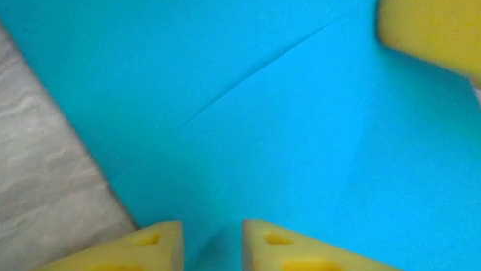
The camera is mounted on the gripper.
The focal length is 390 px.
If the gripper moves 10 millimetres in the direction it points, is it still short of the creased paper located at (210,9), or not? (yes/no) yes
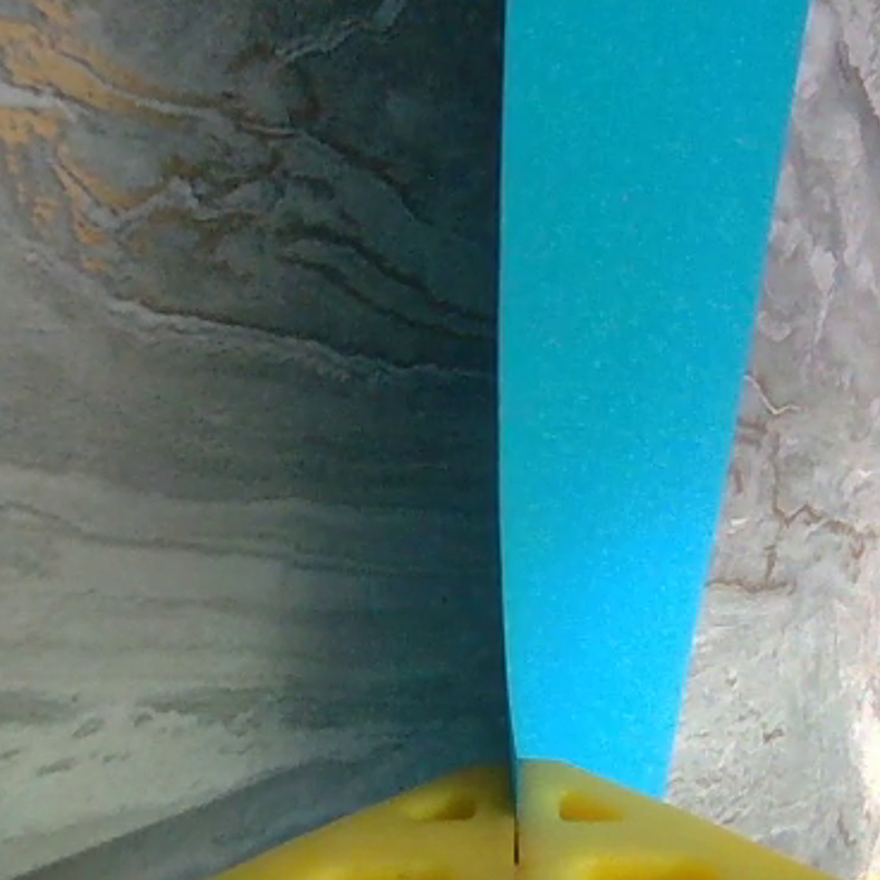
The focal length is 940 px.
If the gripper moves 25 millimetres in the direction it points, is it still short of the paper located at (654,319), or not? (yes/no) yes
